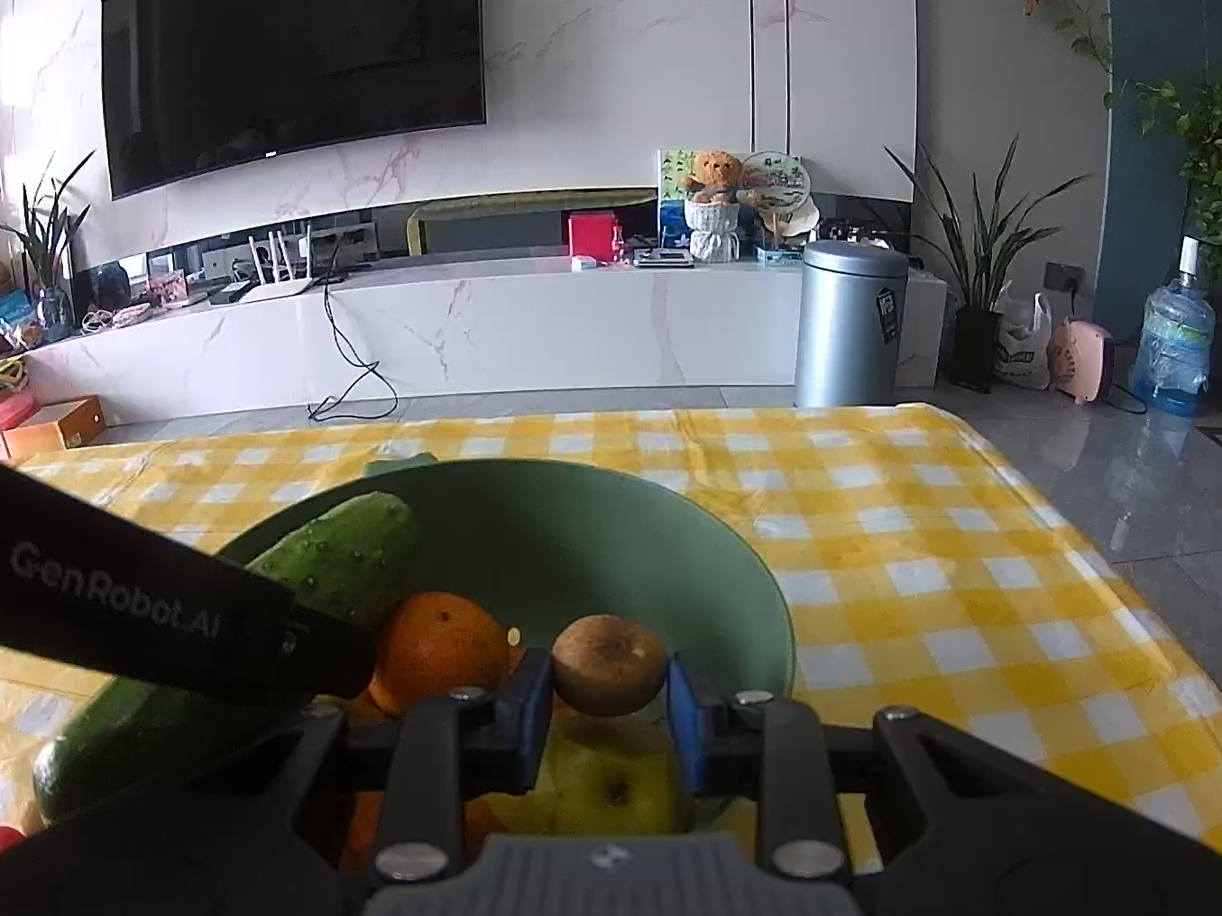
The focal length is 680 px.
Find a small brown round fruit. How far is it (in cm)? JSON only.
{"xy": [610, 665], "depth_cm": 13.6}
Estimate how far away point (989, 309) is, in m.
1.679
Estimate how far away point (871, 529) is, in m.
0.368
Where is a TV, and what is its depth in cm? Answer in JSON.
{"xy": [294, 52], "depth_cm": 136.9}
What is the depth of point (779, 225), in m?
1.690
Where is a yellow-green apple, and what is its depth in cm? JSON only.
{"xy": [614, 787], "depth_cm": 15.6}
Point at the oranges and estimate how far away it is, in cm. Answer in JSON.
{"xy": [443, 643], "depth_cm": 19.6}
